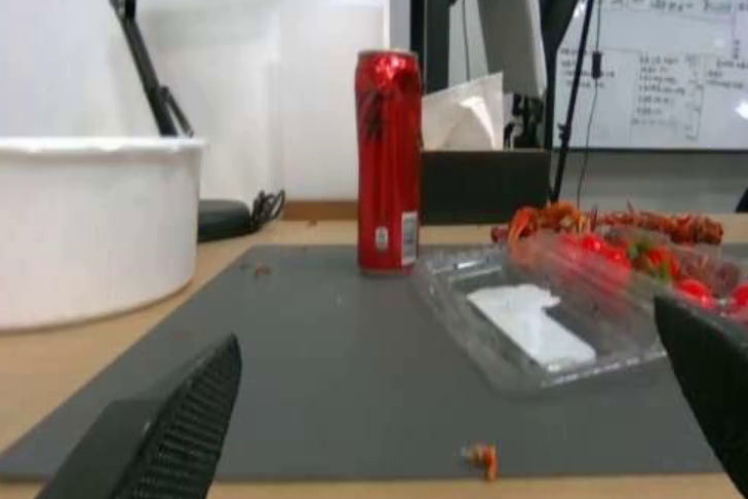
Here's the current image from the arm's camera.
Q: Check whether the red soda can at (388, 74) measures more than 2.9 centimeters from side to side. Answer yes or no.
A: Yes
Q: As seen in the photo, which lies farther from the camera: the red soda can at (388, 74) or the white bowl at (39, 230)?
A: The red soda can is more distant.
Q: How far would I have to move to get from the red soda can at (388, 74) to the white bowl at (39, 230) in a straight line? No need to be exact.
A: Approximately 0.26 meters.
